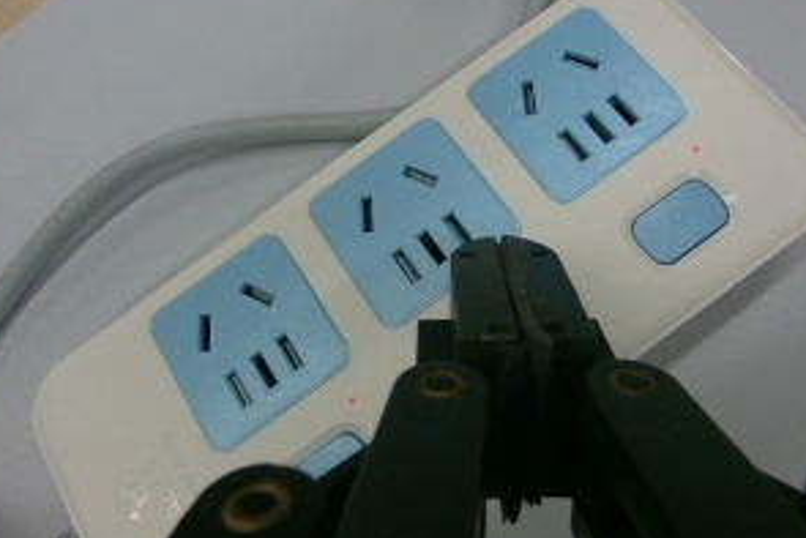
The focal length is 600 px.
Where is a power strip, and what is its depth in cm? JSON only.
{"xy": [605, 143], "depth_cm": 12.1}
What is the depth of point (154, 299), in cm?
12.8
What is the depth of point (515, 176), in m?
0.12
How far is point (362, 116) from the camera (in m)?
0.16
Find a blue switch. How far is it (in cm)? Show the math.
Pixel: (687, 217)
Endpoints: (643, 249), (717, 194)
Span in the image = sqrt((717 - 643)**2 + (249 - 194)**2) = 92 px
Actual span ~ 1.8 cm
Depth = focal length * actual span / span in the image = 600 * 1.8 / 92 = 11.7 cm
